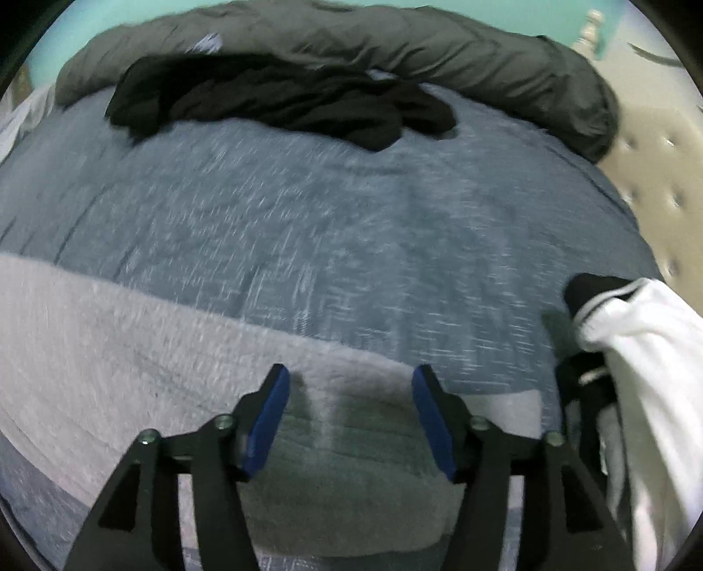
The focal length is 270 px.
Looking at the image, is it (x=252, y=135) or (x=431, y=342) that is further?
(x=252, y=135)

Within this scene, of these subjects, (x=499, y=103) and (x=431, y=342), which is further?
(x=499, y=103)

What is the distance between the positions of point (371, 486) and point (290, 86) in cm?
38.9

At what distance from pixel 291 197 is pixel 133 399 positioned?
17.4 cm

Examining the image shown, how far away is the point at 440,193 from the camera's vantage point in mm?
231

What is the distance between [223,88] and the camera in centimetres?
26.2

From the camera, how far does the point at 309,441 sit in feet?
0.37

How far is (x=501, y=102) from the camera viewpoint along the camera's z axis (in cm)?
40.7

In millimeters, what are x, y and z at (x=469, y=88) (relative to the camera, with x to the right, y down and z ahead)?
(254, -460, 403)

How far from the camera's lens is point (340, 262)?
16.7 centimetres

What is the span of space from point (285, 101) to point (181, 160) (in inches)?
5.38

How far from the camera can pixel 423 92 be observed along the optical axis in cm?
29.6

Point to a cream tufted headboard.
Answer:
(659,167)

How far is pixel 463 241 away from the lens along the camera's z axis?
0.662ft

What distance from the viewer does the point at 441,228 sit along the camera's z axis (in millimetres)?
205

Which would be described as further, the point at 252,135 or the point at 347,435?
the point at 252,135

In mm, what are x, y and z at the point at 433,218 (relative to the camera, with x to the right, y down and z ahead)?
(68, -70, 209)

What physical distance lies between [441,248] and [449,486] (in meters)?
0.16
